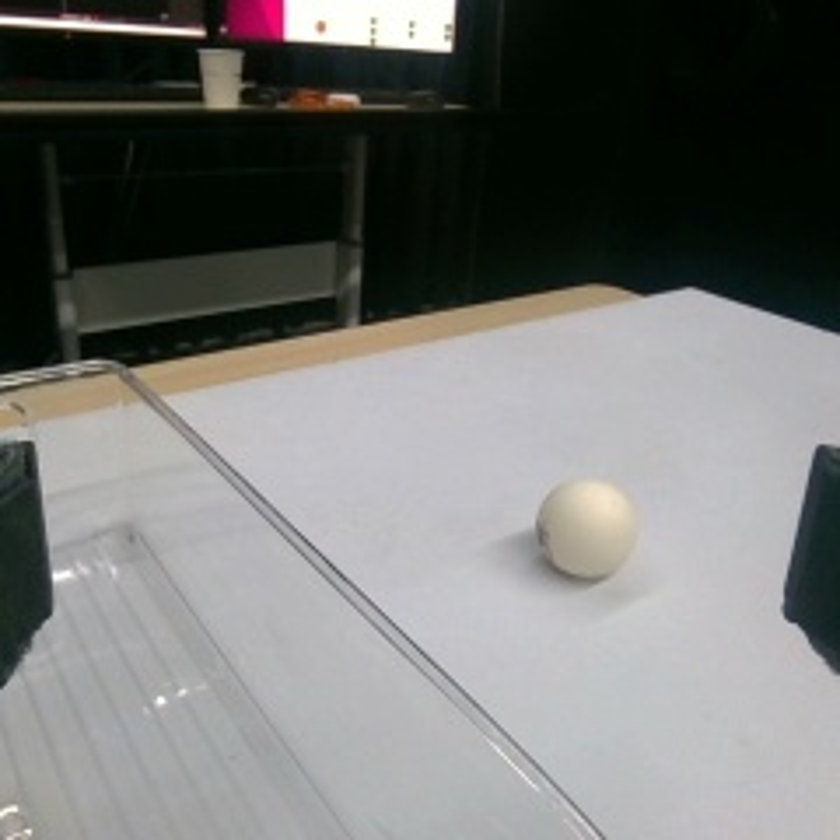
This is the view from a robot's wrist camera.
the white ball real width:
0.038 m
